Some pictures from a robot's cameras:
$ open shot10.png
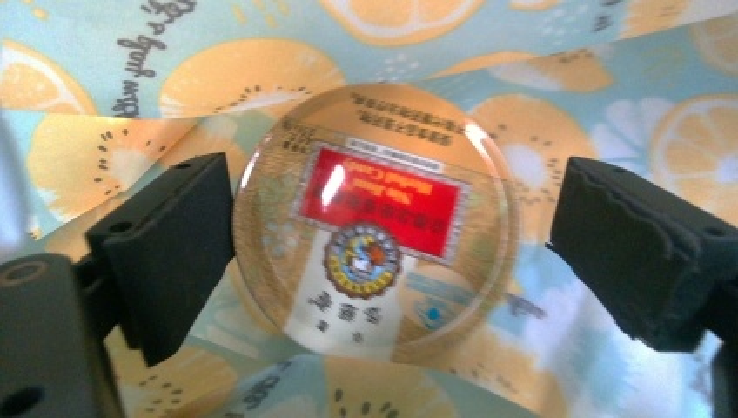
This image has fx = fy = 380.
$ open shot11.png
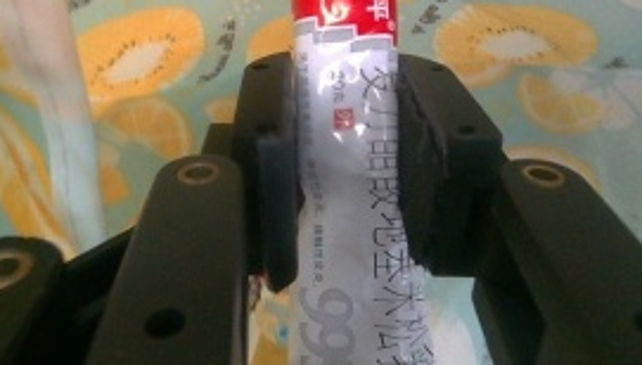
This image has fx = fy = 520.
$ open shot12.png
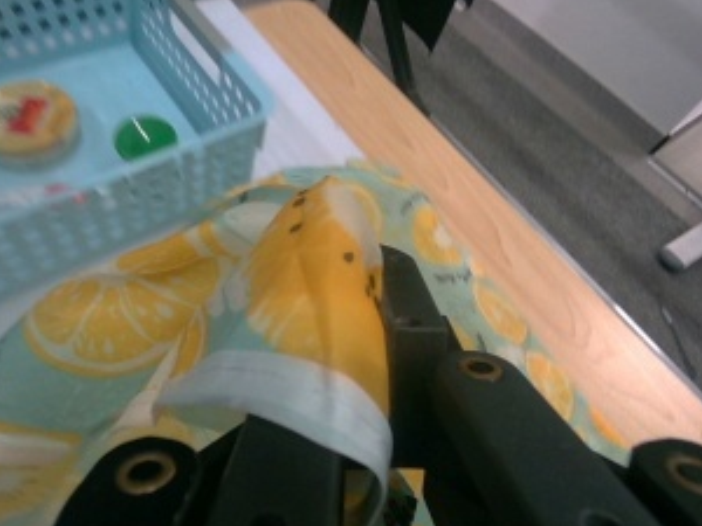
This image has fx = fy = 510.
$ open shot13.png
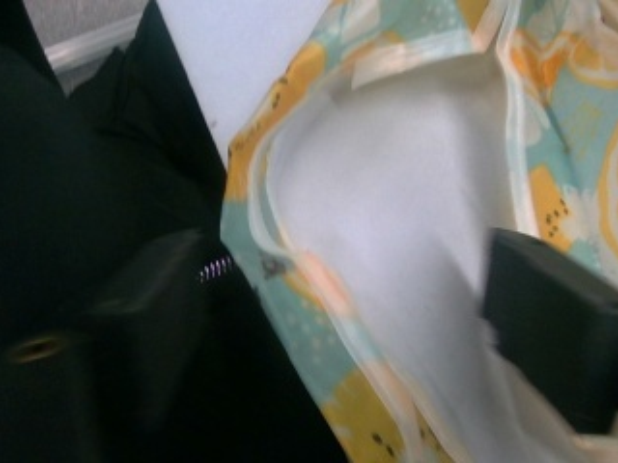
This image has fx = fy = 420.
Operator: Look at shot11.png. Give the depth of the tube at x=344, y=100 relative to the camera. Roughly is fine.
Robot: Approximately 10 centimeters.
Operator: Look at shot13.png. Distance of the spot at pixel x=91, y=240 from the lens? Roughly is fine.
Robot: That's 16 centimeters.
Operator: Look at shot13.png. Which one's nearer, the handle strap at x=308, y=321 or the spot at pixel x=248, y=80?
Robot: Pretty sure it's the handle strap at x=308, y=321.
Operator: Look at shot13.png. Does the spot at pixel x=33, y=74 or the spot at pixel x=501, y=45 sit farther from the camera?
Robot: The spot at pixel x=33, y=74 is farther.
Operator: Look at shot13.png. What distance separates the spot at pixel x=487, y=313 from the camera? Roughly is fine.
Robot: Its depth is about 9 centimeters.
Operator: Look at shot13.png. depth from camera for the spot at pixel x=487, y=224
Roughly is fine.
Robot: About 12 centimeters.
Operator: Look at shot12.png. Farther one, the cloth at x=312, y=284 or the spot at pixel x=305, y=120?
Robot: Looks like the spot at pixel x=305, y=120.
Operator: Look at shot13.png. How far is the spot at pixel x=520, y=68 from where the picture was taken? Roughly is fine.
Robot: 12 centimeters or so.
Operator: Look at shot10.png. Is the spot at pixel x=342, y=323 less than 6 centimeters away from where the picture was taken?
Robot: no
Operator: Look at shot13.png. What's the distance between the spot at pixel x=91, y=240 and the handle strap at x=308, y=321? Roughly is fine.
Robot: 11 centimeters or so.
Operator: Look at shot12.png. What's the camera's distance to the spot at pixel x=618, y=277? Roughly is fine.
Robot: 129 centimeters, roughly.
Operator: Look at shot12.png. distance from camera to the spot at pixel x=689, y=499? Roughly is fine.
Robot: Somewhere near 5 centimeters.
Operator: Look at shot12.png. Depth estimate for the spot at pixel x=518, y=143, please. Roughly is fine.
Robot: Close to 147 centimeters.
